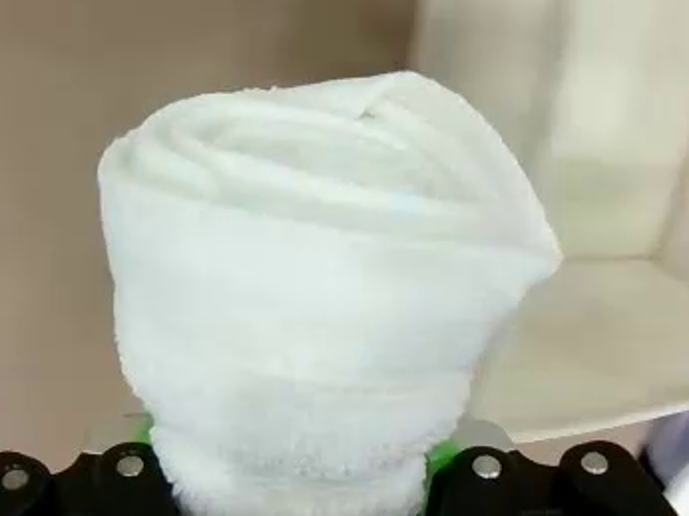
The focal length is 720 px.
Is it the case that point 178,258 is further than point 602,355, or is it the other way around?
point 602,355

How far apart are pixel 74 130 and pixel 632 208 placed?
328mm

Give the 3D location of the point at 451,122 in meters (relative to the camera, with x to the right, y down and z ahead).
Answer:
(0.016, -0.020, 0.107)

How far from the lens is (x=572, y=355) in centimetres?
35.5

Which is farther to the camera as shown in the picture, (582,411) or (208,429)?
(582,411)

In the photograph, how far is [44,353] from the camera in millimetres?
368

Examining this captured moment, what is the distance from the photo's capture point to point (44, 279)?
0.347m

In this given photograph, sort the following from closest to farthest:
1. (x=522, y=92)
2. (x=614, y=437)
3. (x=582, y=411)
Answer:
(x=522, y=92) < (x=582, y=411) < (x=614, y=437)

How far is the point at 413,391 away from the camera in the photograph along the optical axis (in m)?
0.106

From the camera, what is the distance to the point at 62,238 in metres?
0.339

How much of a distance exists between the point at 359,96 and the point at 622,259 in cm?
38.9

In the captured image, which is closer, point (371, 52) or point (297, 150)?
point (297, 150)

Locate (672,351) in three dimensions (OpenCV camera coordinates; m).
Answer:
(0.177, 0.052, 0.364)

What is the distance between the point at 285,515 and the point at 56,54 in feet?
0.844

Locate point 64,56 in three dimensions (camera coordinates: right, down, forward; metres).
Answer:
(-0.124, -0.089, 0.298)

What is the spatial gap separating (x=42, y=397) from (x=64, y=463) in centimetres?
5.3

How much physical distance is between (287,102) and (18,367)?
325 mm

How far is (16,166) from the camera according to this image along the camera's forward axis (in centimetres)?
31.6

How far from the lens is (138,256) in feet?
0.334

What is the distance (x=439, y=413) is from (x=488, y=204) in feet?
0.109

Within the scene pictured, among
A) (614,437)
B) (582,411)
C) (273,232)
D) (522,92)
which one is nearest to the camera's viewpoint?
(273,232)

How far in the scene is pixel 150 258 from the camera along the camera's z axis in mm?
100

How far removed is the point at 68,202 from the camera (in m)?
0.331
